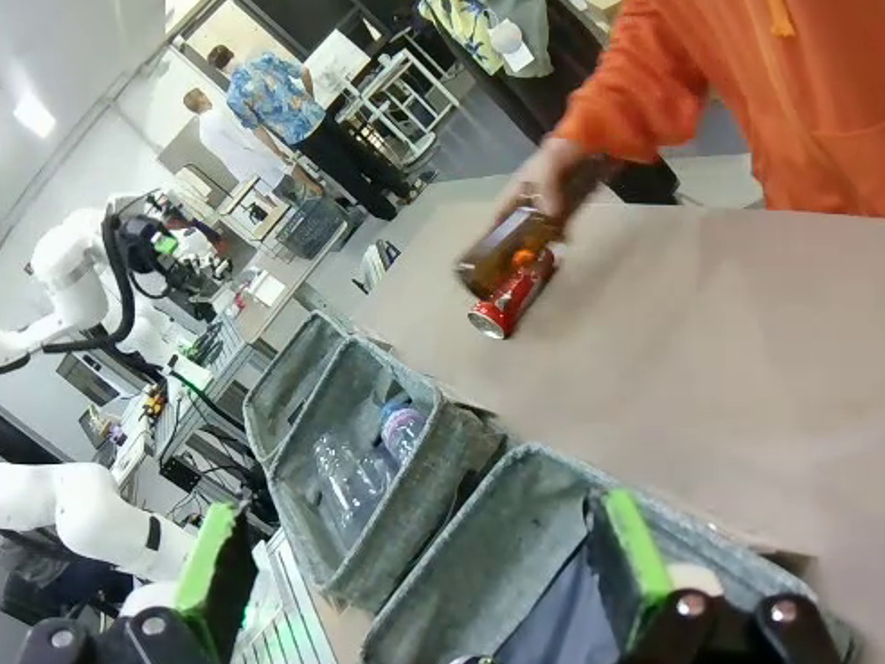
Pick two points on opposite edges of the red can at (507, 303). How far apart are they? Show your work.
Actual size ~ 12.4 cm
Edge pixels: (481, 330), (554, 257)
Size in pixels = sqrt((554 - 481)**2 + (330 - 257)**2) = 103 px
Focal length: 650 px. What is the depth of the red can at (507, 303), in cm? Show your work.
Distance = focal length * actual size / size in pixels = 650 * 12.4 / 103 = 78.3 cm
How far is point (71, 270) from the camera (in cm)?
98.7
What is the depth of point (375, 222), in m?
4.76
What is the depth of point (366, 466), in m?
0.79
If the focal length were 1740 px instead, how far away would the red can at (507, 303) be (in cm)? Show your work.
Distance = focal length * actual size / size in pixels = 1740 * 12.4 / 103 = 209.5 cm
